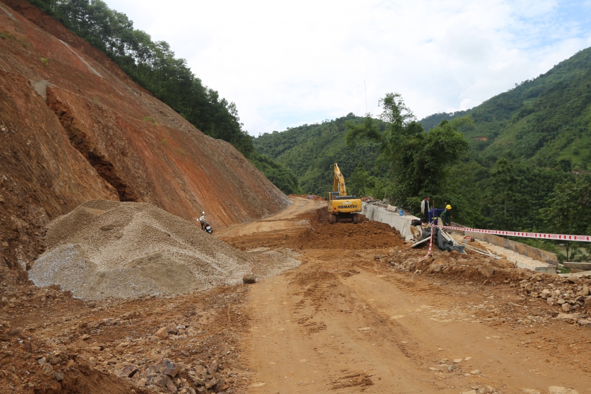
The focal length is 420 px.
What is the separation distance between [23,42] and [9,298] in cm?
2539

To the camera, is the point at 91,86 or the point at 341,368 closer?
the point at 341,368

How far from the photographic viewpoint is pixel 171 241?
11839mm

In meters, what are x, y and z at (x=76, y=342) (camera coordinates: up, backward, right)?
(-2.20, -6.45, -3.31)

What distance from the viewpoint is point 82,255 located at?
10.3 meters

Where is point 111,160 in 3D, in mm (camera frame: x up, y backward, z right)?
(1756, -20163, -8759)

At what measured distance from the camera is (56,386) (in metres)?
3.49

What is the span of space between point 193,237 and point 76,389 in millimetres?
9470

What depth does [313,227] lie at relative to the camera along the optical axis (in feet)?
84.1

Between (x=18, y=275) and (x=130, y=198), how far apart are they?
10766mm

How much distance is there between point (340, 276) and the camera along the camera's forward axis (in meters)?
11.5

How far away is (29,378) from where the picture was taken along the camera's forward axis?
11.4ft

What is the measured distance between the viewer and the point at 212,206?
88.0 feet

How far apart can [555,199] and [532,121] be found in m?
60.3

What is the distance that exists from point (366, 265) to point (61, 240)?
8.59m

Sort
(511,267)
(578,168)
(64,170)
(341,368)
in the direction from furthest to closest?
(578,168) → (64,170) → (511,267) → (341,368)

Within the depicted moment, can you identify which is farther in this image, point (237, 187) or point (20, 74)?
point (237, 187)

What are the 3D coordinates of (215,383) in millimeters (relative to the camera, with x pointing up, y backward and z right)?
(-2236, -5048, -953)

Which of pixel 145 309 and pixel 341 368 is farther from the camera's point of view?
pixel 145 309

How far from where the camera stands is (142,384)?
182 inches

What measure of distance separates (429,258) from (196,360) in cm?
751

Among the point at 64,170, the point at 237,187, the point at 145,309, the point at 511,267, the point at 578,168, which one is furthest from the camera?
the point at 578,168

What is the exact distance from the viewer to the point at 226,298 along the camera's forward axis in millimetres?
9427
